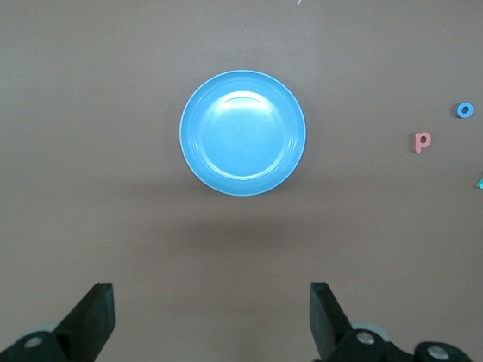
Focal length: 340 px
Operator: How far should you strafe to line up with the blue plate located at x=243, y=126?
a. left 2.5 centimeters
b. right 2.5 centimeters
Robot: b.
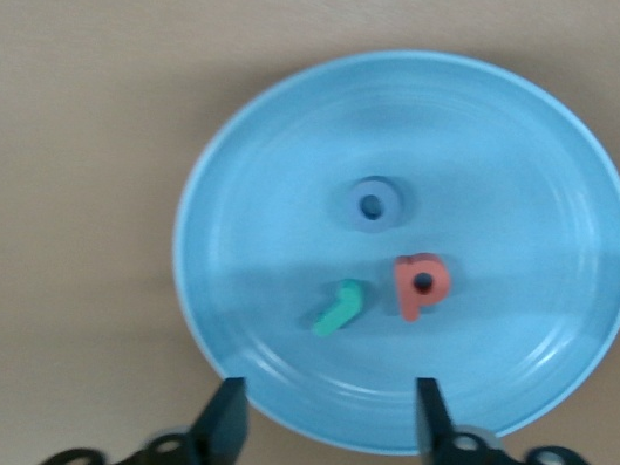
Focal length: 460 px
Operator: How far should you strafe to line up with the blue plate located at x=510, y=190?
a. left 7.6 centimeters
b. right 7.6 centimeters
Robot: b.
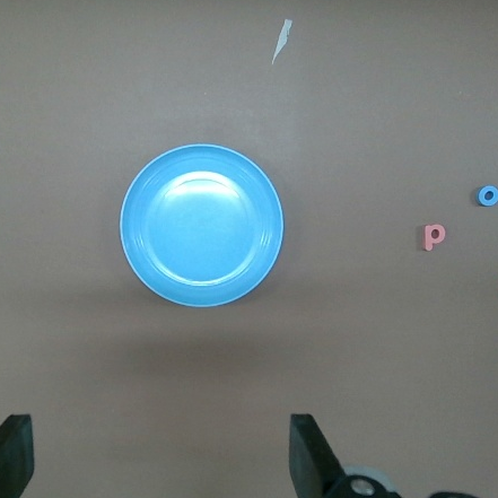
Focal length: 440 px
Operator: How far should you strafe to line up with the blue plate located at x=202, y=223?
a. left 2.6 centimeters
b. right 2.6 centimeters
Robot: b.
